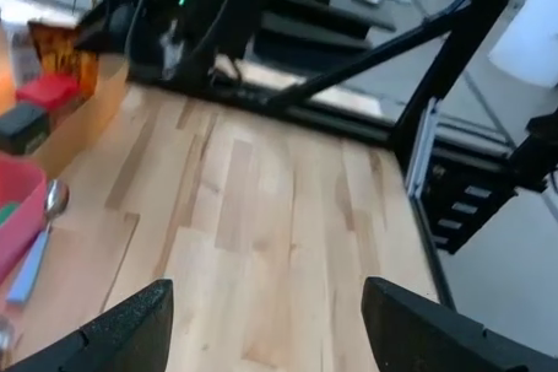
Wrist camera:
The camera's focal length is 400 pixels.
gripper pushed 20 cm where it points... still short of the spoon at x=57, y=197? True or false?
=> True.
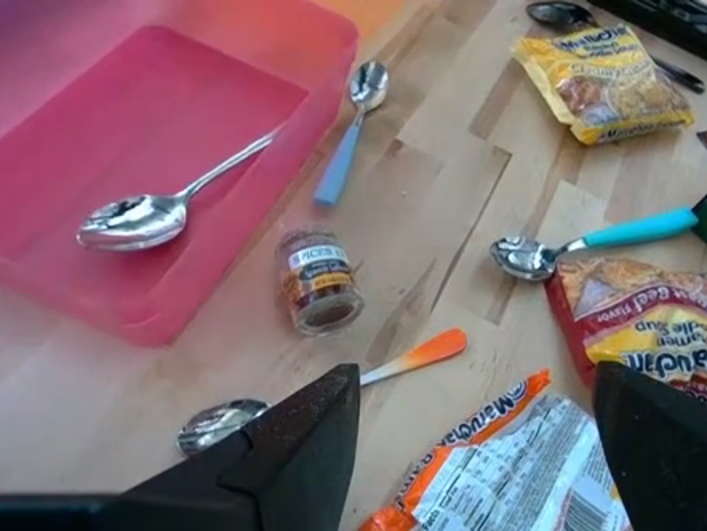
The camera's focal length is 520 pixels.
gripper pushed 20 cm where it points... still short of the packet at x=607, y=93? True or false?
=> True.
